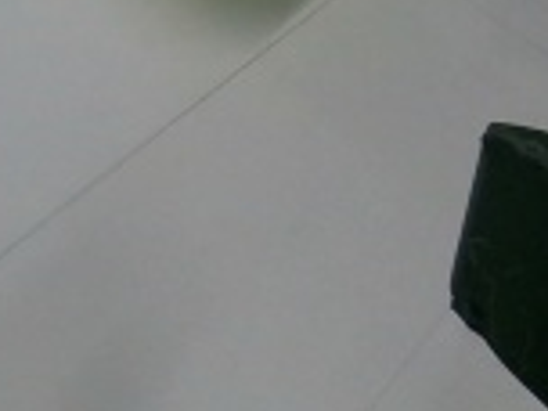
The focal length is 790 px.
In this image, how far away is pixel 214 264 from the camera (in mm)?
210

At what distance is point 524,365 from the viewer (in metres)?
0.10

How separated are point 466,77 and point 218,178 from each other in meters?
0.11

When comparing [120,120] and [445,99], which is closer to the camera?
[120,120]

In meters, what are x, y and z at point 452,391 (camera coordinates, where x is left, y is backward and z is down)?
(-0.043, -0.215, 0.048)

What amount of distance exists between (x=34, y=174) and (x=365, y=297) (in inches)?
3.76

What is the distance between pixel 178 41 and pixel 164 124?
0.119 feet

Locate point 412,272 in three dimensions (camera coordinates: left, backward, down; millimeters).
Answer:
(-36, -233, 19)

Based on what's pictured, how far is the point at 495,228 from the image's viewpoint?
9.9 cm

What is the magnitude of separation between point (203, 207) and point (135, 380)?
0.185ft

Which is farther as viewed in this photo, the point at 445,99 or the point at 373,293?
the point at 445,99

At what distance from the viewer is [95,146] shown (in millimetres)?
219

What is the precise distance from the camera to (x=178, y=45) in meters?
0.25

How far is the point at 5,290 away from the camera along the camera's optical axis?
0.18 m

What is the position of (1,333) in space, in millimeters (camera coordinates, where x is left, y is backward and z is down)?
(64, -177, 31)

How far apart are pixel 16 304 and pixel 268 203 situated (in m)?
0.08

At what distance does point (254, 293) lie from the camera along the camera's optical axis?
210 mm

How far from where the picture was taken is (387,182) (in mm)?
249

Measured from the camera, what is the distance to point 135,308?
0.20m

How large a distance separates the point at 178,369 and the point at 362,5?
160 mm
